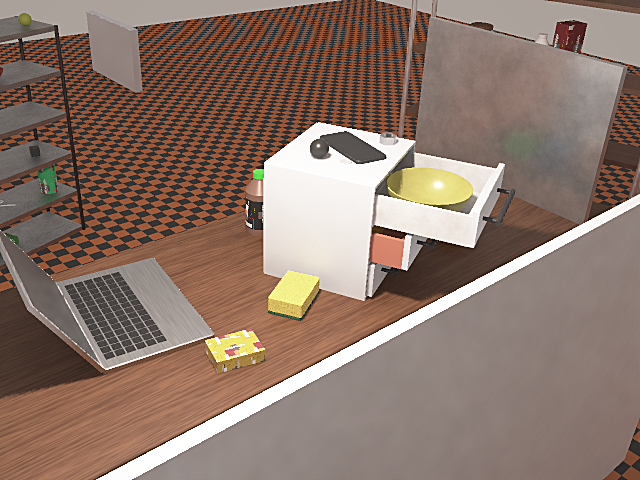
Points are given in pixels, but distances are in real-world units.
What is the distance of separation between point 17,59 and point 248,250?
404.5cm

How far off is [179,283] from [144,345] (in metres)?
0.23

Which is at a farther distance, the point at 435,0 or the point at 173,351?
the point at 435,0

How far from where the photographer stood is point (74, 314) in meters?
1.33

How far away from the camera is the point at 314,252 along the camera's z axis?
143.1 cm

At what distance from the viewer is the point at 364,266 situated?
1.40 meters

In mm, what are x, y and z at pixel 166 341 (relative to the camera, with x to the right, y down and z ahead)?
(-277, 183, 1274)

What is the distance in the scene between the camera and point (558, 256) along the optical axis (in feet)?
3.58

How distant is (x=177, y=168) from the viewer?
342.7 cm

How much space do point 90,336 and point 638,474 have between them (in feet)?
4.77

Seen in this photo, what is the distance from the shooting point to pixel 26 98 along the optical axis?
4.21m

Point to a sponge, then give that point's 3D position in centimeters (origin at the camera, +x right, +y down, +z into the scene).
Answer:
(293, 295), at (-5.2, 10.8, 137.2)

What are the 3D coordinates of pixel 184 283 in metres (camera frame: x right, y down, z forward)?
(-0.281, 0.090, 1.462)

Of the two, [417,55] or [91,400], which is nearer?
[91,400]

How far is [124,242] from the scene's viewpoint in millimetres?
2789

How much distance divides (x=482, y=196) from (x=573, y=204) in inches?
22.16

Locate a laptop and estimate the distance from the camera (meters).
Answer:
[109,310], 1.347 meters

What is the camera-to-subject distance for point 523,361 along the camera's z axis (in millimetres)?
1166

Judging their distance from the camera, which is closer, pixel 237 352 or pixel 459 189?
pixel 237 352
